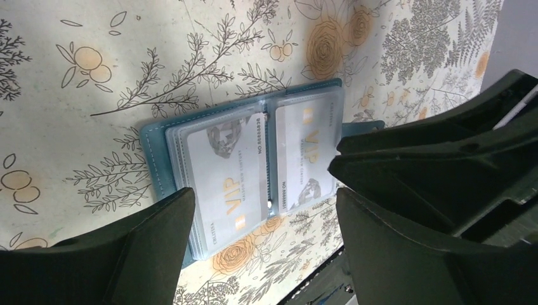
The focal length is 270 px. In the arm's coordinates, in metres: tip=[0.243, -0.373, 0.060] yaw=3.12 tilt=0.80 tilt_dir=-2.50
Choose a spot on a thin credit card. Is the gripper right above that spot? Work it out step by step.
Thin credit card: pixel (224, 146)
Going straight down, the gripper lands at: (231, 167)
Offset right in the picture ≈ -0.003 m
Offset up in the picture ≈ 0.015 m
Picture right, in the arm's axes = (cos(yaw), sin(yaw)) = (cos(3.12), sin(3.12)) = (-1.000, 0.022)
Picture up, in the arm's axes = (-sin(yaw), cos(yaw)) = (-0.022, -1.000)
Move = offset right × picture right + offset up × picture up = -0.003 × (-1.000, 0.022) + 0.015 × (-0.022, -1.000) = (0.003, -0.015) m
Goal = tip + move = (0.243, -0.373) + (0.003, -0.015) = (0.246, -0.388) m
Length of the move = √(0.003² + (-0.015)²) = 0.015 m
Lined up (within 0.02 m)? 0.015 < 0.02, so yes
